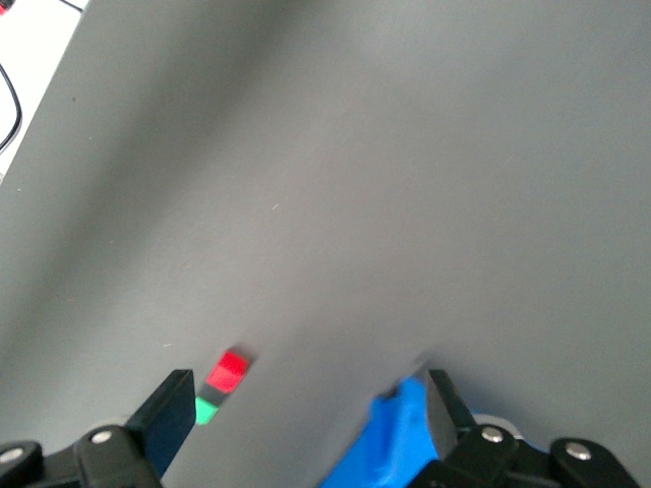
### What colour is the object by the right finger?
Bright blue

### Looking at this photo, what's the depth of pixel (166,414)? Answer in inches. Just the number.
5.0

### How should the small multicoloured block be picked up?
Line the gripper up with its narrow sides and close gently around the middle.

### how far away is pixel (590,57) from the camera in this shot
Answer in inches. Just the number.
17.8

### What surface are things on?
They are on a plain, smooth grey surface.

